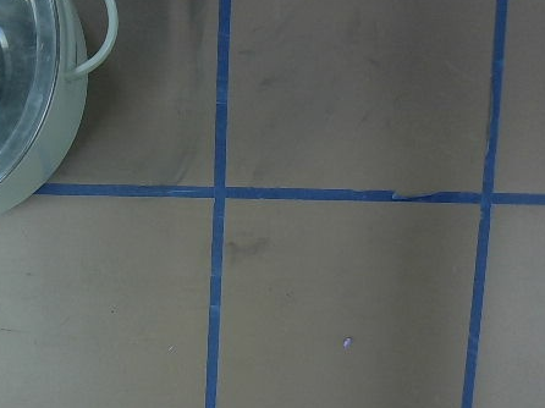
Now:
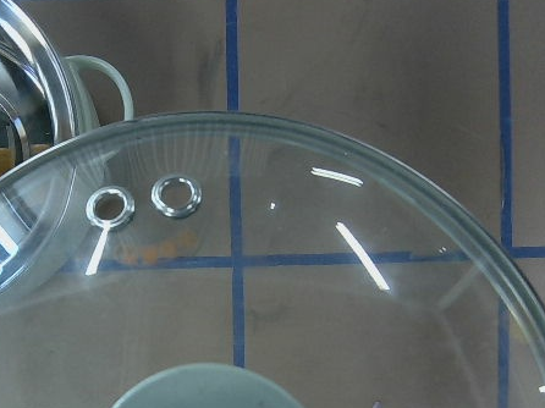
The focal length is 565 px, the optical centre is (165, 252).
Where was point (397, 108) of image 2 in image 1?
[390, 44]
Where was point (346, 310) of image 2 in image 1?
[324, 247]
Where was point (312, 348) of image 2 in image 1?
[288, 282]
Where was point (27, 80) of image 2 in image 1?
out of view
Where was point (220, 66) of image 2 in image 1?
out of view
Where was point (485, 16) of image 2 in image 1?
out of view
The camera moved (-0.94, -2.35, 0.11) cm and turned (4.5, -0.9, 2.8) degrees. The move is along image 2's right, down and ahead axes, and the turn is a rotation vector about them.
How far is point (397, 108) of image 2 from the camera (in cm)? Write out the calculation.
In image 1: (390, 44)
Lens distortion: small
Corrected for the turn = (390, 44) rotated by (-4.5, 0.9, -2.8) degrees = (385, 81)
Disparity in y = 81 − 108 = -27 px
Pixels from centre = 81 − 252 = -171 px
Depth = (focal length × move down − pixels from centre × move ahead) ÷ disparity = (565 × (-2.35) − (-171) × 0.11) ÷ (-27) = (-1327.75 − (-18.81)) ÷ (-27) = -1308.94 ÷ (-27) = 48.5 cm
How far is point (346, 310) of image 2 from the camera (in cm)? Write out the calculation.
In image 1: (324, 247)
Lens distortion: small
Corrected for the turn = (324, 247) rotated by (-4.5, 0.9, -2.8) degrees = (335, 283)
Disparity in y = 283 − 310 = -27 px
Pixels from centre = 283 − 252 = 31 px
Depth = (focal length × move down − pixels from centre × move ahead) ÷ disparity = (565 × (-2.35) − 31 × 0.11) ÷ (-27) = (-1327.75 − 3.41) ÷ (-27) = -1331.16 ÷ (-27) = 49.3 cm
